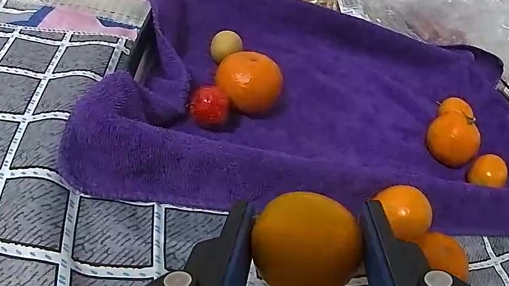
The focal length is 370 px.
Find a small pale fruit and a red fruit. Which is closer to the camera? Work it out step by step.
Small pale fruit: pixel (226, 45), depth: about 24.8 cm
Red fruit: pixel (209, 107), depth: about 19.5 cm
Depths: 19.5 < 24.8
Closer: red fruit
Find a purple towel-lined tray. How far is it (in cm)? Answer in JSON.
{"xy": [343, 72], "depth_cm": 31.9}
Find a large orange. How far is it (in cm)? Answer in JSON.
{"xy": [307, 246], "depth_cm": 9.8}
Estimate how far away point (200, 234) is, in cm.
15.5
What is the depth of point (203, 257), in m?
0.085
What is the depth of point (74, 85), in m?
0.183
